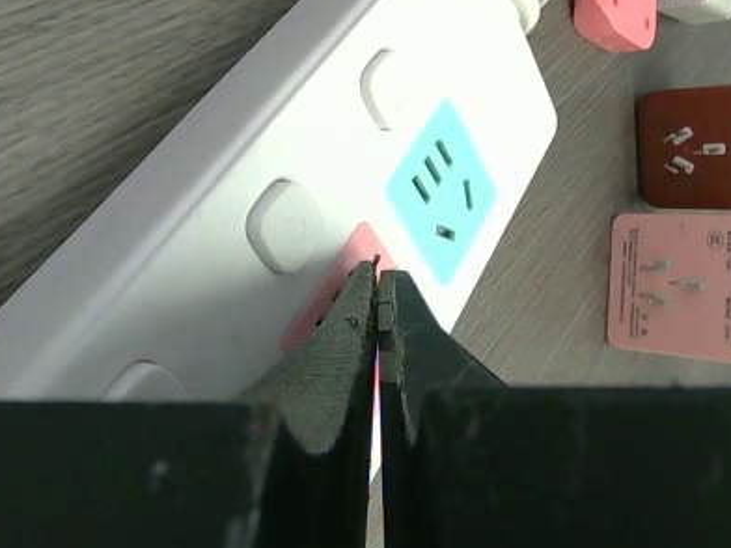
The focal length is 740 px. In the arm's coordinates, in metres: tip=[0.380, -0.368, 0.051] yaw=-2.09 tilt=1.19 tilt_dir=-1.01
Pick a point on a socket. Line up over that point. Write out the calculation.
Socket: pixel (265, 187)
Spot straight below the gripper: (263, 275)
Gap right in the image ≈ -0.027 m
Gap up in the image ≈ 0.017 m
Image right, in the arm's axes = (cos(yaw), sin(yaw)) = (cos(-2.09), sin(-2.09)) = (-0.496, -0.868)
Image up, in the arm's axes = (-sin(yaw), cos(yaw)) = (0.868, -0.496)
Move = gap right * image right + gap up * image up = -0.027 * (-0.496, -0.868) + 0.017 * (0.868, -0.496) = (0.028, 0.015) m
Target = tip + move = (0.380, -0.368) + (0.028, 0.015) = (0.408, -0.353) m
Distance to move = sqrt(0.028^2 + 0.015^2) = 0.032 m
Lined up before the move (within 0.02 m)? 0.032 >= 0.02, so no
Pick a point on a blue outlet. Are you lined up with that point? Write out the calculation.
Blue outlet: pixel (442, 192)
Spot straight below the gripper: (263, 275)
Gap right in the image ≈ 0.028 m
Gap up in the image ≈ 0.019 m
Image right, in the arm's axes = (cos(yaw), sin(yaw)) = (cos(-2.09), sin(-2.09)) = (-0.496, -0.868)
Image up, in the arm's axes = (-sin(yaw), cos(yaw)) = (0.868, -0.496)
Move = gap right * image right + gap up * image up = 0.028 * (-0.496, -0.868) + 0.019 * (0.868, -0.496) = (0.003, -0.034) m
Target = tip + move = (0.380, -0.368) + (0.003, -0.034) = (0.383, -0.402) m
Distance to move = sqrt(0.003^2 + (-0.034)^2) = 0.034 m
Lined up (within 0.02 m)? 0.034 >= 0.02, so no
